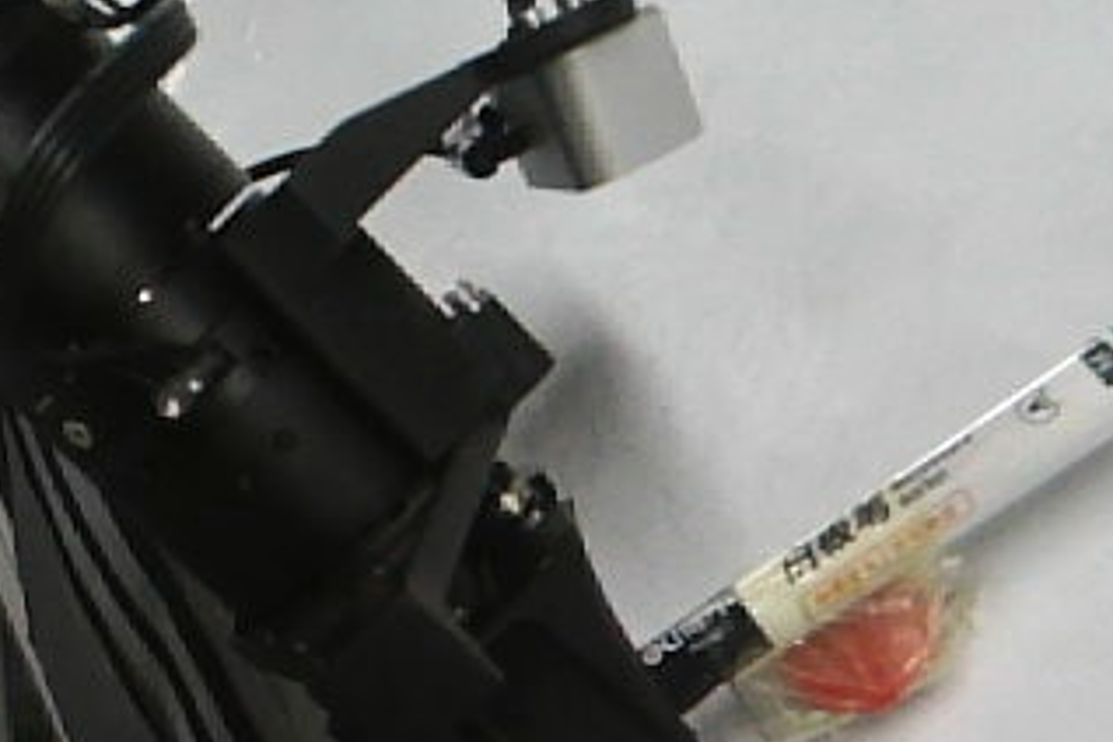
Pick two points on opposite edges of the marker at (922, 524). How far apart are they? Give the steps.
True size ≈ 1.6 cm
Opposite edges: (890, 478), (942, 553)
Apparent size = √((942 - 890)² + (553 - 478)²) = 91 px
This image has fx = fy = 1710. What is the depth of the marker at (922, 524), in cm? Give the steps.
Depth = focal length × true size / apparent size = 1710 × 1.6 / 91 = 30.1 cm
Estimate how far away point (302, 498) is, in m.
0.281
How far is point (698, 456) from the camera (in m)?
0.353
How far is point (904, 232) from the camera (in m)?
0.341
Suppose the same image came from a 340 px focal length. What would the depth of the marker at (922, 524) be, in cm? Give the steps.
Depth = focal length × true size / apparent size = 340 × 1.6 / 91 = 6.0 cm
